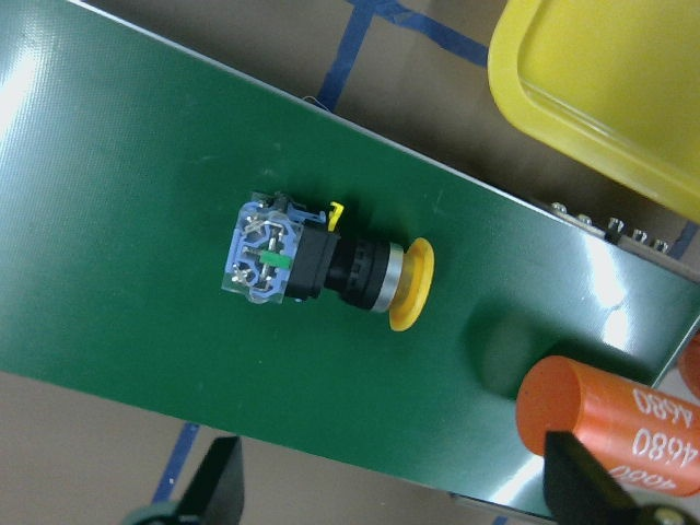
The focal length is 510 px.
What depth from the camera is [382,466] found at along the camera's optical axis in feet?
0.832

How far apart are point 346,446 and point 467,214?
12.5 cm

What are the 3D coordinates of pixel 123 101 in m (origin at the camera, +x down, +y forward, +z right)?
(-0.059, 0.185, -0.083)

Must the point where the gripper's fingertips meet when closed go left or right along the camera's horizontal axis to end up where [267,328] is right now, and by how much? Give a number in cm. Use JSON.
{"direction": "left", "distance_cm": 4.9}

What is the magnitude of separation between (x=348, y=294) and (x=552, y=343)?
111mm

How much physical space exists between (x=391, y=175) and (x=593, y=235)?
9.7 cm

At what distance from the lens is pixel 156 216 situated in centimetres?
20.0

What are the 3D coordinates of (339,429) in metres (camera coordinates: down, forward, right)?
(0.080, 0.243, -0.006)

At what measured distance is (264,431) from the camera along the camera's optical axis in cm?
23.8

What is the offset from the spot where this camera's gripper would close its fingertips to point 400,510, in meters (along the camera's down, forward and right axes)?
(0.117, 0.198, 0.022)

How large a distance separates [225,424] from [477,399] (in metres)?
0.120

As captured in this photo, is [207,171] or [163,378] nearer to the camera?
[207,171]

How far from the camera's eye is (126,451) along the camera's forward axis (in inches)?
12.30

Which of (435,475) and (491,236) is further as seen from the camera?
(435,475)

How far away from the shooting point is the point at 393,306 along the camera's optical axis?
20.5 centimetres

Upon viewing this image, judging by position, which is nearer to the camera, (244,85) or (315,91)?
(244,85)

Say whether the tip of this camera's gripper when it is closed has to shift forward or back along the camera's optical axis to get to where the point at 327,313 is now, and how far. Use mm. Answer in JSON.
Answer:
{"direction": "forward", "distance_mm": 63}

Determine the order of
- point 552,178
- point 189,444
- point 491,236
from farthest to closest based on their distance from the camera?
point 189,444 → point 552,178 → point 491,236

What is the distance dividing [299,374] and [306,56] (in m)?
0.154

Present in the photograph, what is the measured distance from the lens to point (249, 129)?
0.634ft

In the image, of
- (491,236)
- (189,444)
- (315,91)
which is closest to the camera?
(491,236)

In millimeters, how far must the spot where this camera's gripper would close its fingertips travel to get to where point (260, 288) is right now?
72

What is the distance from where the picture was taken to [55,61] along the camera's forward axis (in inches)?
7.00

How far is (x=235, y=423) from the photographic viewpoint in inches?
9.23

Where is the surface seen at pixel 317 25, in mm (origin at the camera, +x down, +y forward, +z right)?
(-115, 247, -17)

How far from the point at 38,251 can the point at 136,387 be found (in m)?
0.070

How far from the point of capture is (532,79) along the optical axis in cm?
26.7
